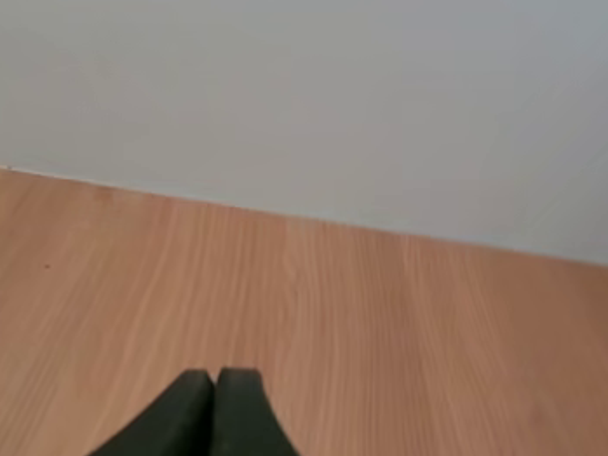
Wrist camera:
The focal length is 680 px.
Which of pixel (579, 93) and pixel (305, 430) is the camera farther from?
A) pixel (579, 93)
B) pixel (305, 430)
Answer: A
Is pixel (474, 79) less than 99 centimetres out from the lens?
A) Yes
B) No
Answer: A
the camera and pixel (124, 225) less than 90 centimetres apart?
A) Yes
B) No
Answer: A
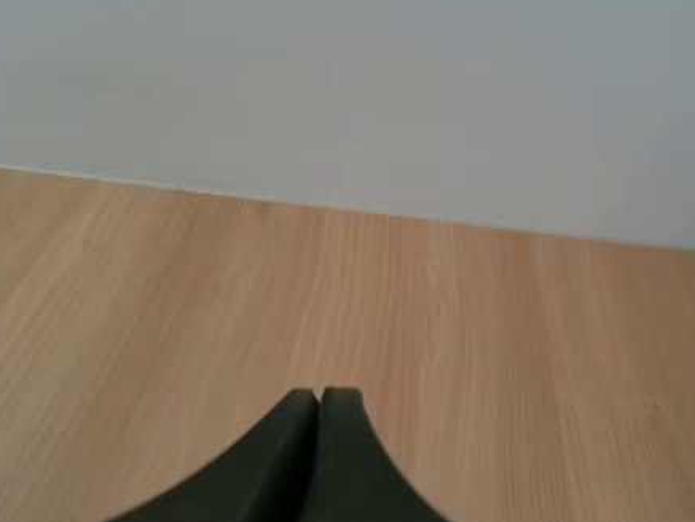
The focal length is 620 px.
Which of pixel (641, 458) and pixel (340, 158) is the camera farther from?
A) pixel (340, 158)
B) pixel (641, 458)
Answer: A
Is pixel (638, 484) less than 58 centimetres out from the lens?
A) Yes
B) No
Answer: A
the camera and pixel (485, 56) less than 30 centimetres apart?
A) No
B) Yes
Answer: A
